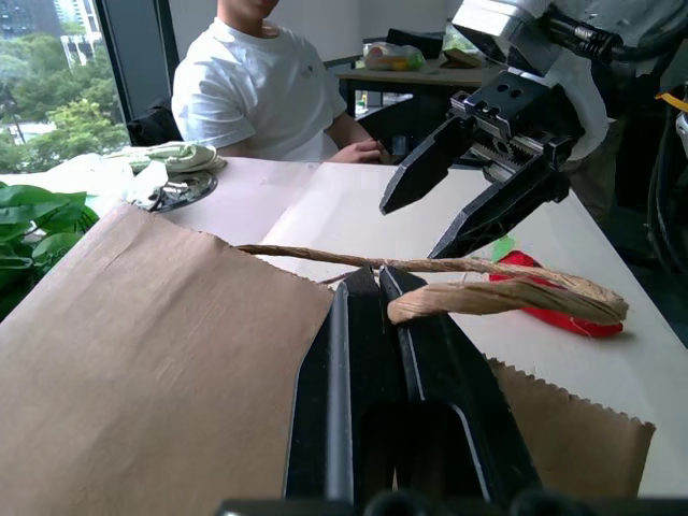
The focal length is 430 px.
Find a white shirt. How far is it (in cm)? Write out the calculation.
Position in the image: (261, 91)
Edge pixels: (176, 79), (345, 103)
Apparent size = sqrt((345 - 176)^2 + (103 - 79)^2) = 171 px
Real size ≈ 36.9 cm
Depth = focal length * real size / apparent size = 430 * 36.9 / 171 = 92.8 cm
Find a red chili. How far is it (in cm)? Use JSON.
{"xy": [584, 330], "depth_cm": 31.3}
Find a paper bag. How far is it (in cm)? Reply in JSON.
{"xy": [152, 355], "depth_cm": 11.4}
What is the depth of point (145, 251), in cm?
12.8
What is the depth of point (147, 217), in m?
0.138
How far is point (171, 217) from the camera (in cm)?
55.8
